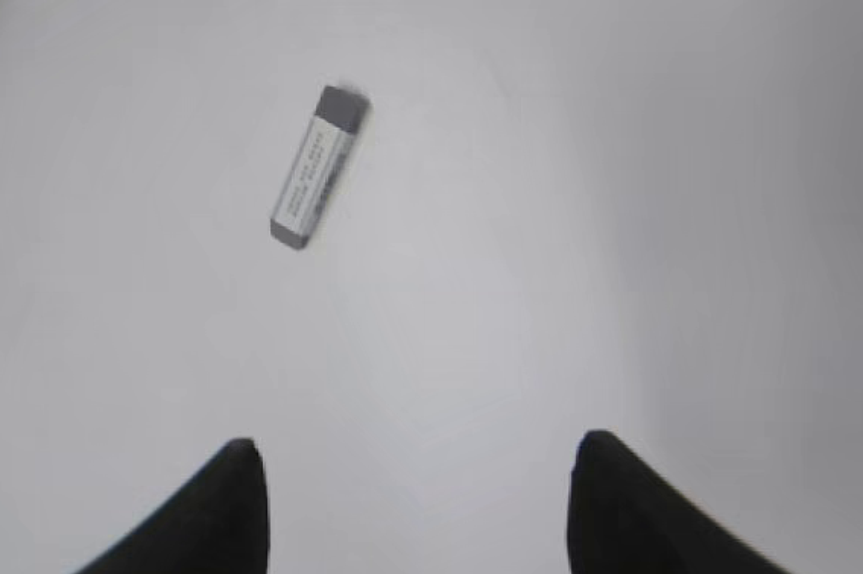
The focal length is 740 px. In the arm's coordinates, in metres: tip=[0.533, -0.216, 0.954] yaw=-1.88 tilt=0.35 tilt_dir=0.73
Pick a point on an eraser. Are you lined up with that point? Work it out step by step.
Eraser: at (335, 125)
Spot straight below the gripper: (547, 299)
Gap right in the image ~ -0.078 m
Gap up in the image ~ 0.062 m
Image right, in the arm's axes = (cos(yaw), sin(yaw)) = (cos(-1.88), sin(-1.88)) = (-0.304, -0.953)
Image up, in the arm's axes = (-sin(yaw), cos(yaw)) = (0.953, -0.304)
Move = gap right * image right + gap up * image up = -0.078 * (-0.304, -0.953) + 0.062 * (0.953, -0.304) = (0.083, 0.055) m
New position = tip + move = (0.533, -0.216) + (0.083, 0.055) = (0.616, -0.161) m
Length of the move = sqrt(0.083**2 + 0.055**2) = 0.100 m
Lined up (within 0.02 m)? 0.100 >= 0.02, so no
